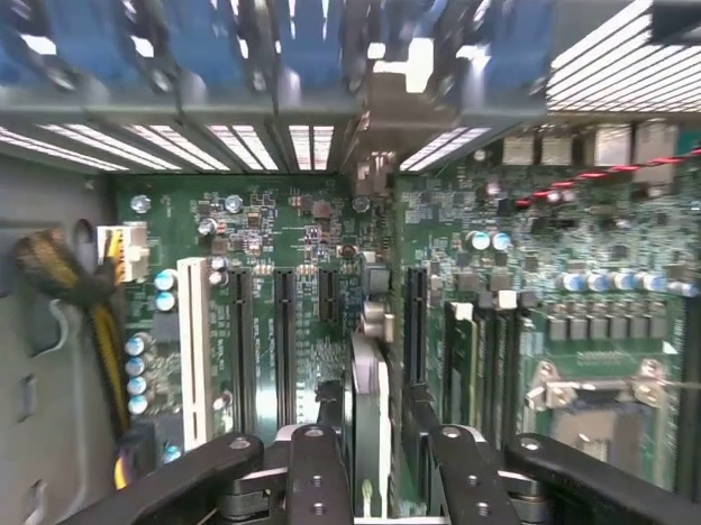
Input: How far away does the small capacitors seen at (135, 364) sit from the point where this was shot, in cm?
Output: 19.8
Input: Estimate depth: the motherboard seen at (293, 229). (in cm)
Output: 20.7
Input: Tell me if the surface at (331, 118) is beyond 24 centimetres from the camera. Write 1 for yes and 0 for no.
Output: 0
Input: Which is farther away in this picture, the surface at (526, 287) or the surface at (262, 153)?
Output: surface at (526, 287)
Input: Let me know the depth of the surface at (447, 496). (in cm)
Output: 7.9
Input: Distance of the surface at (170, 103) from the lens, in cm?
Output: 9.5
Input: Find the depth of the surface at (360, 143). (in cm)
Output: 12.4
